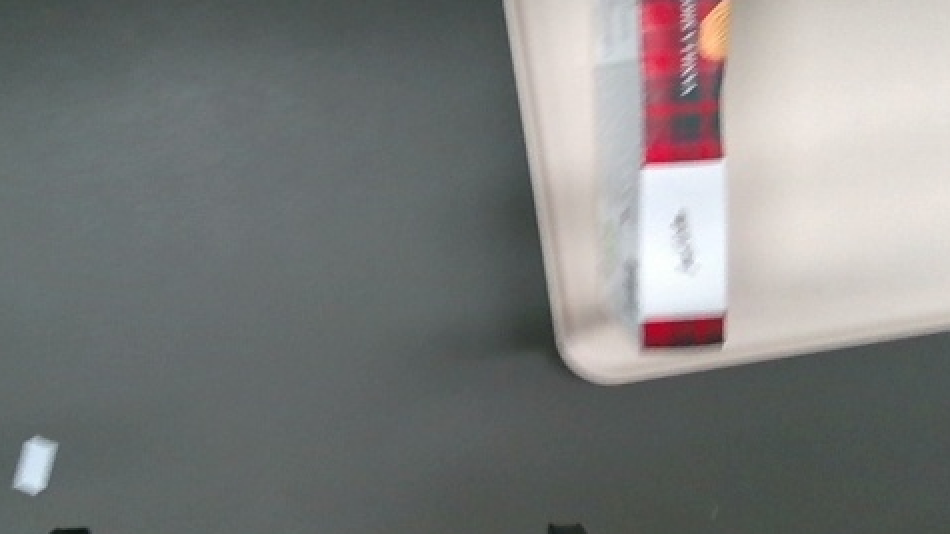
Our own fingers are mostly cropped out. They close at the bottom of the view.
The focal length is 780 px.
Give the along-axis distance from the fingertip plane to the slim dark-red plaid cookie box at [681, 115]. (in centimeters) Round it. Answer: Along where the gripper points, the separation between its tips and the slim dark-red plaid cookie box at [681, 115] is 24cm.
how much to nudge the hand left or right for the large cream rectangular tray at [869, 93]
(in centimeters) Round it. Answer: Measured sideways from the fingers, the position of the large cream rectangular tray at [869, 93] is 29cm to the right.
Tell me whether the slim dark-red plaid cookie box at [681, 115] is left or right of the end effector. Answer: Relative to the gripper, the slim dark-red plaid cookie box at [681, 115] is on the right.
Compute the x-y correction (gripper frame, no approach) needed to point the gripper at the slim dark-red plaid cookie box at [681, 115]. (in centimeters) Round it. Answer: To line the gripper up with the slim dark-red plaid cookie box at [681, 115] in its own frame, it should move 17cm to the right and 10cm up.
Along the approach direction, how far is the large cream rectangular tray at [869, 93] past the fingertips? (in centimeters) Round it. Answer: The large cream rectangular tray at [869, 93] lies ahead of the gripper tips, along the gripper axis, by 29cm.
